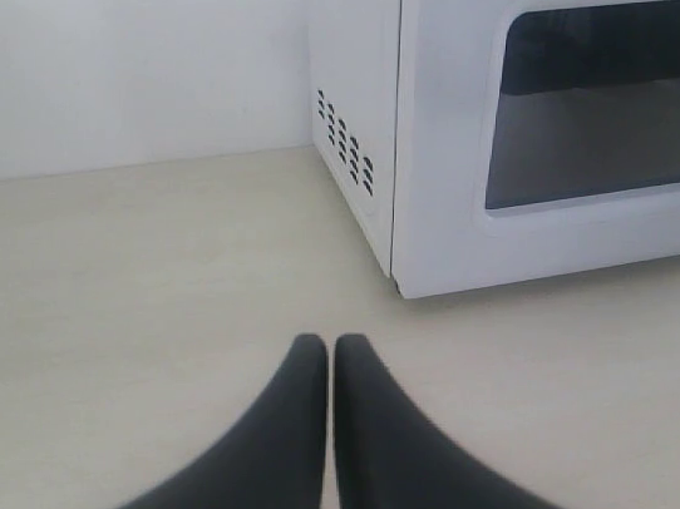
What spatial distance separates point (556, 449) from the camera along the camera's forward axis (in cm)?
30.9

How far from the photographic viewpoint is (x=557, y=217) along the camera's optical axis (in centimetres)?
39.2

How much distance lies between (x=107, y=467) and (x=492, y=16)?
29.6 cm

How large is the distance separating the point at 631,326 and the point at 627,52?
0.540 feet

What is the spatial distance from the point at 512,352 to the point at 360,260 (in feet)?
0.442

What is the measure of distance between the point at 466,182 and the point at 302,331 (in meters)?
0.136

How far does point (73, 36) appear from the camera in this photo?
528 millimetres

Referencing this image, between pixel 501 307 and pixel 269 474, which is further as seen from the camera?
pixel 501 307

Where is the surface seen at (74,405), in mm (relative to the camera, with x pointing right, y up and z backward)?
(-147, -84, -345)

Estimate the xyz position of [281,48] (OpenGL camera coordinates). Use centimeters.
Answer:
(-5.4, 19.2, -57.1)

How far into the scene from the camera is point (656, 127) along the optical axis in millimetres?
398

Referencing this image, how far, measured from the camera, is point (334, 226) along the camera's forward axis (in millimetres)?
499

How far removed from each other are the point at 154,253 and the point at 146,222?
53mm

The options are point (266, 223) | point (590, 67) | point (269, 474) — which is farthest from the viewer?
point (266, 223)

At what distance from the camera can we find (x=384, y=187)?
39.4 centimetres

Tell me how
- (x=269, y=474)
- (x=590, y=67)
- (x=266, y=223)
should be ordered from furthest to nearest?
(x=266, y=223)
(x=590, y=67)
(x=269, y=474)

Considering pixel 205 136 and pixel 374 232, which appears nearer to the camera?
pixel 374 232

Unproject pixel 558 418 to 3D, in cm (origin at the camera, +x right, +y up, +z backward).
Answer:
(11.3, -8.5, -32.5)

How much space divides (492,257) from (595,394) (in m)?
0.100

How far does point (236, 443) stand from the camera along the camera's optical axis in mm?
78

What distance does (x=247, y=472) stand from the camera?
0.227ft

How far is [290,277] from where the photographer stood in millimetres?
441

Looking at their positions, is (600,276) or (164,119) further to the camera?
(164,119)
